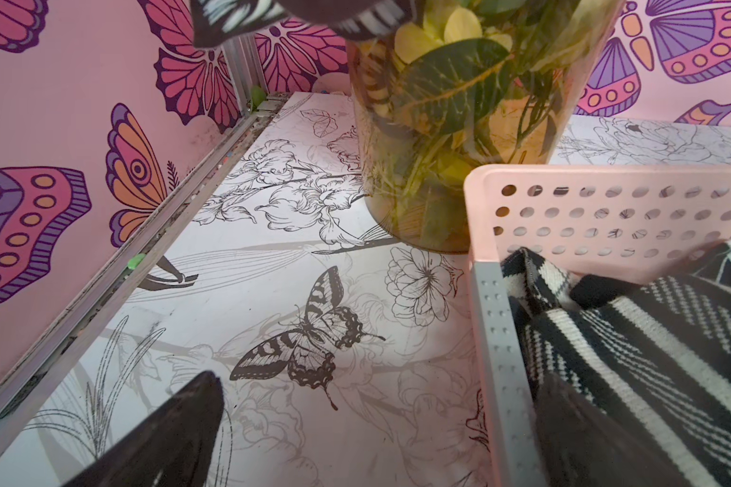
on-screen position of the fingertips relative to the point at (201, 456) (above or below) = above
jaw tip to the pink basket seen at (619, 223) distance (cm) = 18.2
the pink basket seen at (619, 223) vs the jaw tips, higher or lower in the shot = higher
